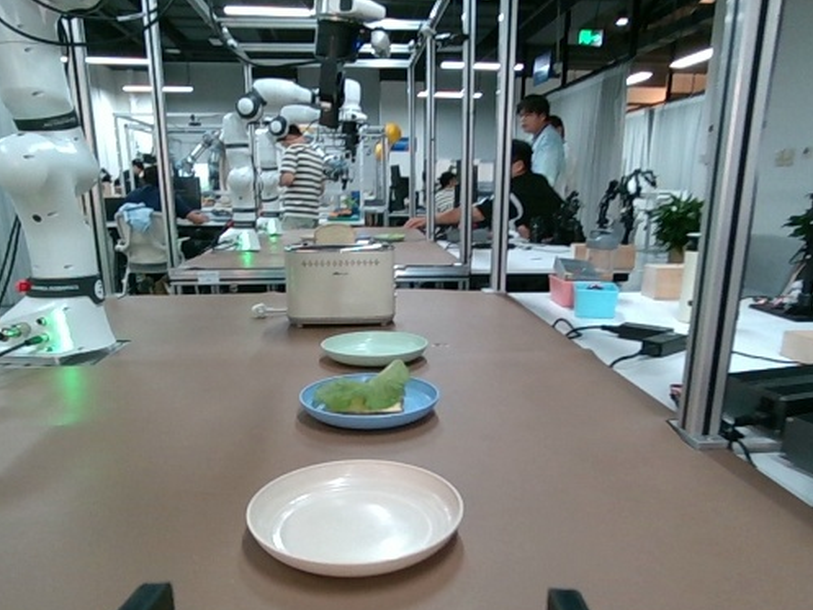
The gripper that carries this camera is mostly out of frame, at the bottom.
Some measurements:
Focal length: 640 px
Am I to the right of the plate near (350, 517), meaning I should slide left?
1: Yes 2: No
1: Yes
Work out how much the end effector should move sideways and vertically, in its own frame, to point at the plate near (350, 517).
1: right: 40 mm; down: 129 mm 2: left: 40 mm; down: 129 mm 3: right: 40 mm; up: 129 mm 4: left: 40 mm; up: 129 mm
2: left: 40 mm; down: 129 mm
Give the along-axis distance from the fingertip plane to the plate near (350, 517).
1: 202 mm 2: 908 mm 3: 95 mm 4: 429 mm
4: 429 mm
